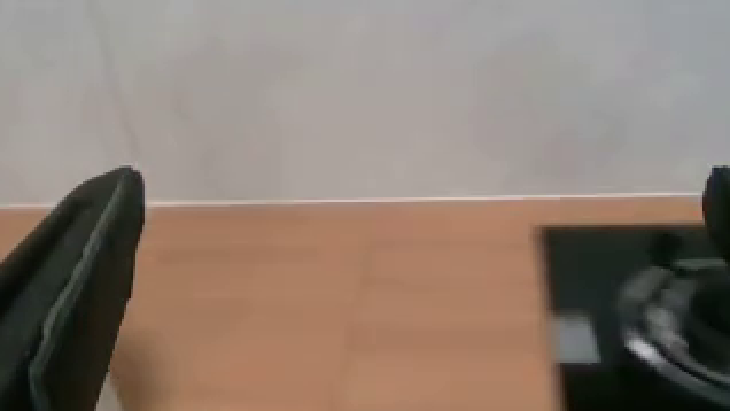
How far is the point at <577, 210> from me, looking through this camera? Roughly is fine. Spell it out. -> eighty-seven centimetres
Work out whether the point at <386, 375> or the point at <230, 58> is the more distant one. -> the point at <230, 58>
What's the camera's distance to the point at <522, 223>? Roughly is fine. Spell it out. -> eighty-five centimetres
dist the point at <522, 223> to the point at <331, 161>? Roughly is fine. Spell it out. -> twenty-five centimetres
What's the spatial distance between the point at <386, 375> and the point at <538, 363>? Roughly is fine. Spell it out. -> thirteen centimetres
Need the closer of the point at <331, 161> and the point at <538, 363> to the camera. -> the point at <538, 363>
What is the distance between the point at <230, 58> and the point at <577, 210>, measured point to point? Roughly is fine. Spell it out. -> forty-four centimetres
How far is the point at <244, 230> from me, looking through this camera? Roughly is fine. Spell it out. -> eighty-nine centimetres
